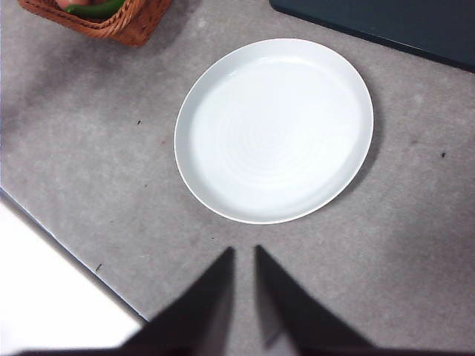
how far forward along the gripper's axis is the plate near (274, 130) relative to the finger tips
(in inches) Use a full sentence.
The axial distance from the jaws to the plate near (274, 130) is 8.4 in.
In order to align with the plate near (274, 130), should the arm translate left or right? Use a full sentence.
To grasp the plate near (274, 130), the jaws have to slide right.
